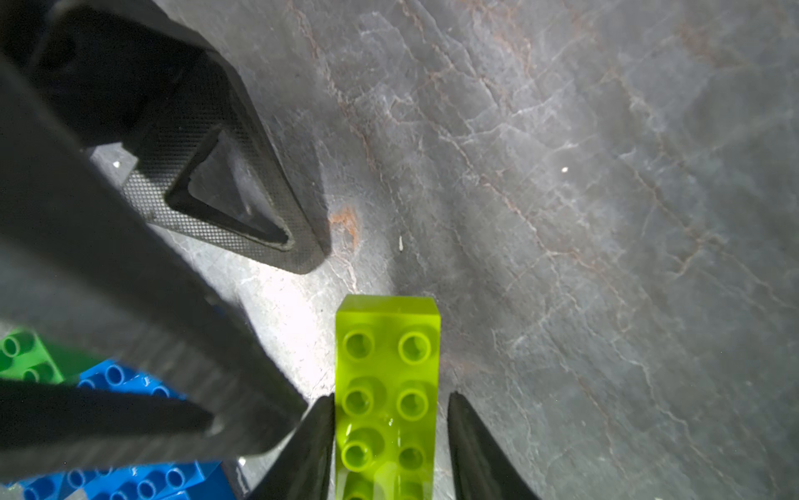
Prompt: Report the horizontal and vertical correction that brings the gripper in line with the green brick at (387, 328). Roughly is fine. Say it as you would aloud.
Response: Zero centimetres to the left, three centimetres up

